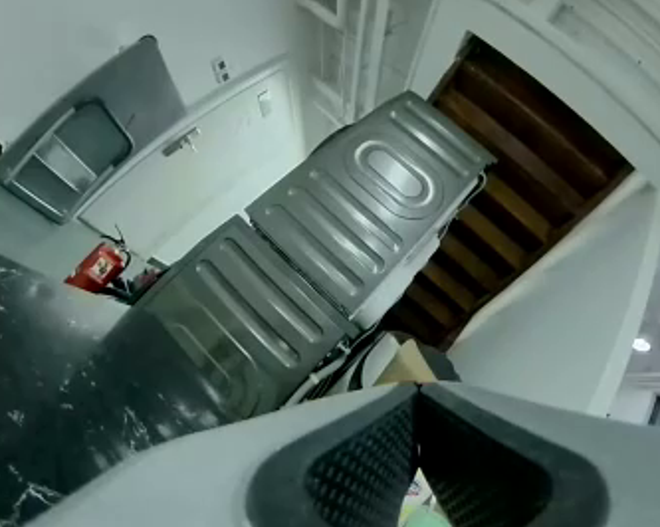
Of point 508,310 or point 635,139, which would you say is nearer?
point 635,139

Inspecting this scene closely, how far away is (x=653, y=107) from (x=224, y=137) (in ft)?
10.198

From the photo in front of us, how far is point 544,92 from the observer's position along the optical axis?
1.297m

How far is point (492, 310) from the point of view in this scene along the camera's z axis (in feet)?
7.270

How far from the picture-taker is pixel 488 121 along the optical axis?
1528 millimetres

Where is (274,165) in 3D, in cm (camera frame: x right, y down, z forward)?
(-67.2, -112.1, 344.8)

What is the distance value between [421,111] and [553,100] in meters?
1.050

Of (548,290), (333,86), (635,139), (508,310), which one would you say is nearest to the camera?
(635,139)

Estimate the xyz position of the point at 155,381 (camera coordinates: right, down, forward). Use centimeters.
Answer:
(-25.5, 16.7, 41.5)

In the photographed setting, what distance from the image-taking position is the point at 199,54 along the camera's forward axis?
5.806 feet

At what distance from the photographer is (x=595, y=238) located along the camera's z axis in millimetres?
1321

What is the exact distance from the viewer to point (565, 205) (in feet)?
4.547

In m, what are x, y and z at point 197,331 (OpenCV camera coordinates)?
(-0.371, 0.188, 0.838)

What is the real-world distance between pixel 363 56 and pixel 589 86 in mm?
1590

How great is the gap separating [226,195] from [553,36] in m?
3.206

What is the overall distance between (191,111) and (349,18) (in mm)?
1333

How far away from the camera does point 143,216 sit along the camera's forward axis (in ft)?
8.306

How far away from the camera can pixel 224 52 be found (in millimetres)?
1895

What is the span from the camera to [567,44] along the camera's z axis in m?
0.858

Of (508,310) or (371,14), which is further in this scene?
(508,310)

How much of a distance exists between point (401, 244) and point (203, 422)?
0.690 meters

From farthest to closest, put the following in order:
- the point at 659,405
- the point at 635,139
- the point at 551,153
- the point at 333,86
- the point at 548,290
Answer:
the point at 659,405
the point at 333,86
the point at 548,290
the point at 551,153
the point at 635,139
